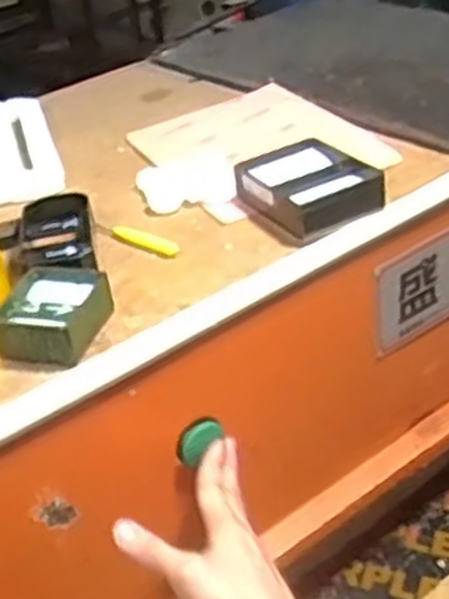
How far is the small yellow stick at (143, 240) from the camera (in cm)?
75.4
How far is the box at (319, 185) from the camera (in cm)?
75.8
